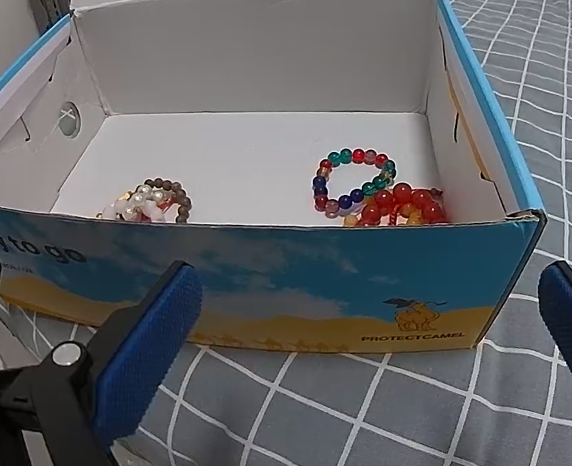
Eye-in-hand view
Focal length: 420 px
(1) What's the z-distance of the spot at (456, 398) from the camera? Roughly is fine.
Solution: I'd estimate 8 in.
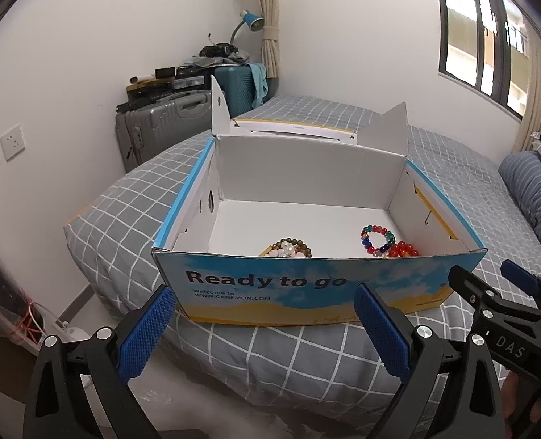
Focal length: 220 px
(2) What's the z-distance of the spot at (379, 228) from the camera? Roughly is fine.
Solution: I'd estimate 14 in.
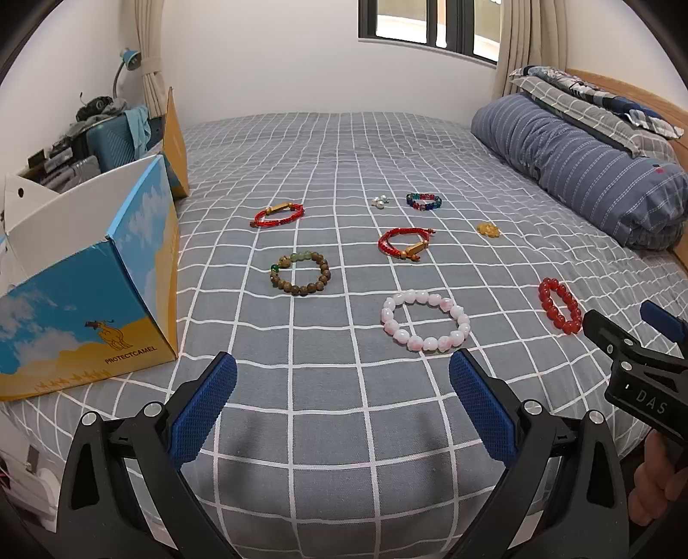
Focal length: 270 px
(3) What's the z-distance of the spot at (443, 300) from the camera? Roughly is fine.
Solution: I'd estimate 9 in.
